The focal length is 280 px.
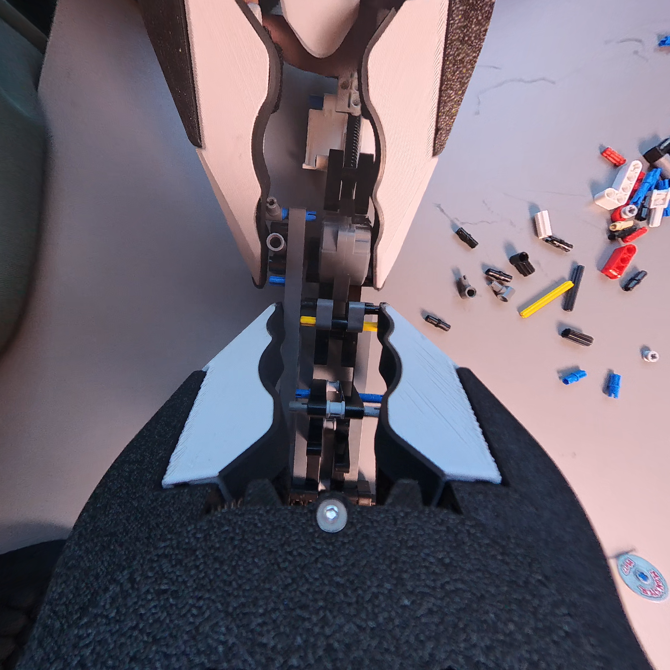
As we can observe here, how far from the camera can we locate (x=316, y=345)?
15.1cm

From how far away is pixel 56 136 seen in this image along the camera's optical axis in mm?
176

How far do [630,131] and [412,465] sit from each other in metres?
0.279

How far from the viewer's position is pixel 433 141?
0.344 ft

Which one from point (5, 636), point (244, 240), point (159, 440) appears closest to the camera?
point (159, 440)

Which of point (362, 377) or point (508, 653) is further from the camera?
point (362, 377)

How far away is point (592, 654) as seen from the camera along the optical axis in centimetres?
3.8

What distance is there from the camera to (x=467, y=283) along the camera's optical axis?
7.12 inches

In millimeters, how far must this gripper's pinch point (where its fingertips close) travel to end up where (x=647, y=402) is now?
225

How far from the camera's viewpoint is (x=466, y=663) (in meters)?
0.037

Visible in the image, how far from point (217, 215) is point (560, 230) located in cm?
22.7

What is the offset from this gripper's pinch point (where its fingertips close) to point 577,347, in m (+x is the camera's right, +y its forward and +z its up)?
(0.164, 0.037, -0.023)

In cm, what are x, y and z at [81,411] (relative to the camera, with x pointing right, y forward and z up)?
(-15.9, 17.6, -4.8)

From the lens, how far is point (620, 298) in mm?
191

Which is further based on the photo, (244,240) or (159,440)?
(244,240)

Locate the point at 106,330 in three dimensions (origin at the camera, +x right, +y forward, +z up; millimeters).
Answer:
(-144, 177, 3)

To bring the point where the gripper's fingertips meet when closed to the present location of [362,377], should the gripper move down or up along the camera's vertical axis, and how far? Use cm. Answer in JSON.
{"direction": "down", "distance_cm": 4.0}

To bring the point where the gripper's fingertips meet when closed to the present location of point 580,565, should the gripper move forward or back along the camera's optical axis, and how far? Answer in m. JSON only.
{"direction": "back", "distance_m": 0.104}

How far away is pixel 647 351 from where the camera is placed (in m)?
0.191

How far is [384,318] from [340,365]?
0.045 metres

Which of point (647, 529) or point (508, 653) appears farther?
point (647, 529)

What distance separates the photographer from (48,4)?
25.8 centimetres

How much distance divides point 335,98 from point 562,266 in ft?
0.588

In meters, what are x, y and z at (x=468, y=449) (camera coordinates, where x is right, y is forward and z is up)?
(0.032, 0.068, -0.028)

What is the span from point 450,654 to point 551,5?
0.331 metres

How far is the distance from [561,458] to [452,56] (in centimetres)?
22.9

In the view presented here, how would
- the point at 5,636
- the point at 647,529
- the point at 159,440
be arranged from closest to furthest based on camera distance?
the point at 159,440
the point at 5,636
the point at 647,529
